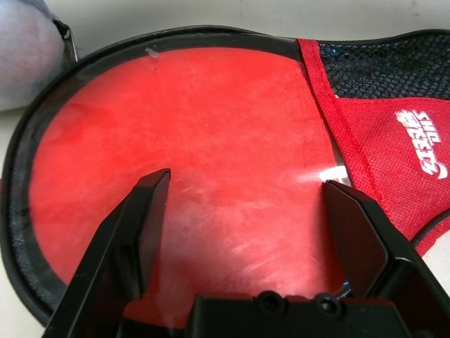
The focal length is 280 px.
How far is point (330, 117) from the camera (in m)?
0.150
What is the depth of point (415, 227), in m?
0.136
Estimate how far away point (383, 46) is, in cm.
18.1
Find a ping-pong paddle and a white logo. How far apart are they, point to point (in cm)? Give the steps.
Ping-pong paddle: pixel (210, 127), depth ≈ 14.2 cm
White logo: pixel (423, 144), depth ≈ 15.2 cm
Gap across the image ≈ 11.7 cm
Depth gap = 15.2 - 14.2 = 1.0 cm
Straight-line distance = sqrt(gap across the image^2 + depth gap^2) = sqrt(11.7^2 + 1.0^2) = 11.7 cm
